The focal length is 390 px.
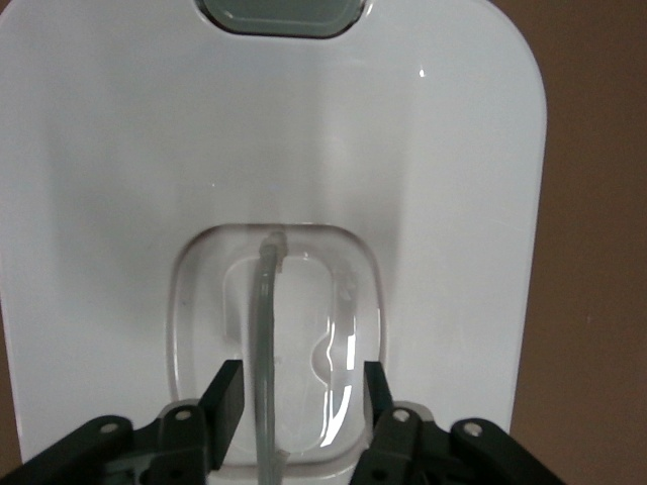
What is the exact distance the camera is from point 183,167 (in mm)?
156

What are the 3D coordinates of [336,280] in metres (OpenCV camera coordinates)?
(0.004, 0.014, 0.170)

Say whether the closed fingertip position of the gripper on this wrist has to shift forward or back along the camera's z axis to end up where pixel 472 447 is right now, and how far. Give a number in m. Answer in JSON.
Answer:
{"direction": "back", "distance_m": 0.065}

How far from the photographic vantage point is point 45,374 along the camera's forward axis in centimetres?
17.1

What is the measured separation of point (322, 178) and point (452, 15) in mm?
81

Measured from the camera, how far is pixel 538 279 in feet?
0.632

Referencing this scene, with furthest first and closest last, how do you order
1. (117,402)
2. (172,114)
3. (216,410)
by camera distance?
1. (117,402)
2. (172,114)
3. (216,410)

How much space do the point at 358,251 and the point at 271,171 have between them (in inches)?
1.93

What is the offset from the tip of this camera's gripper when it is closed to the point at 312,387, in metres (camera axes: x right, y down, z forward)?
(0.004, 0.003, 0.017)

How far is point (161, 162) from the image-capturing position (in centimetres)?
15.5

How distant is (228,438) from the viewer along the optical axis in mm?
138

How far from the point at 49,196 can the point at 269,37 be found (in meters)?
0.108

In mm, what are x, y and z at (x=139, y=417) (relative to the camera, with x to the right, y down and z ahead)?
(-86, 78, 177)

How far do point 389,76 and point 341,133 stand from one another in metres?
0.029

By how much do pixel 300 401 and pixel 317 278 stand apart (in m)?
0.061

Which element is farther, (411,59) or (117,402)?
(117,402)

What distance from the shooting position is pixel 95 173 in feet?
0.509

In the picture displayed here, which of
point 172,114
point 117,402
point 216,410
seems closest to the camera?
point 216,410

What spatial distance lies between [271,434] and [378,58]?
16.9 centimetres

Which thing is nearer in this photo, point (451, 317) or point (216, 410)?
point (216, 410)

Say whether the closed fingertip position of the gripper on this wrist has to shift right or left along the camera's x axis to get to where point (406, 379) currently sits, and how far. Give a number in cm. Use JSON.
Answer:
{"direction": "right", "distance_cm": 4.8}

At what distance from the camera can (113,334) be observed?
16.9cm

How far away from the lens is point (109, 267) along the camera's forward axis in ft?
0.534

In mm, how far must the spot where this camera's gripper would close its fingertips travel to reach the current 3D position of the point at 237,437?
49

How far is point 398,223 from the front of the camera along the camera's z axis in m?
0.166

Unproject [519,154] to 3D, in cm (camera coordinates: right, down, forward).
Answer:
(8.1, -3.9, 16.3)
